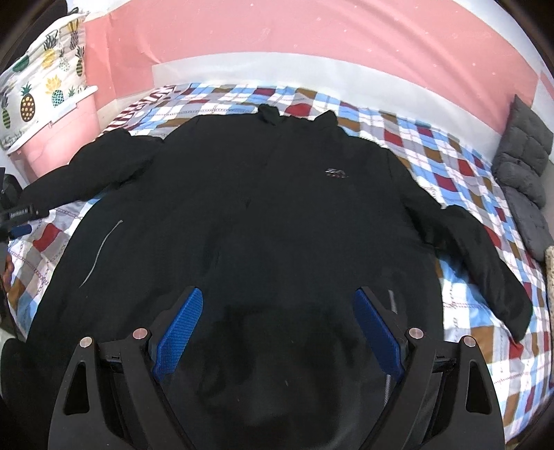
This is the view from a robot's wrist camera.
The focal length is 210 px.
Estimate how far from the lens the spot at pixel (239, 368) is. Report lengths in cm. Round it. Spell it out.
fifteen centimetres

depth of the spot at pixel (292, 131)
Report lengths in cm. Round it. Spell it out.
thirty-nine centimetres

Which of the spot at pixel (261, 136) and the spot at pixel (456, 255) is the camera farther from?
the spot at pixel (261, 136)

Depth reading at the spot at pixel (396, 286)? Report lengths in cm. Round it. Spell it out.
twenty centimetres

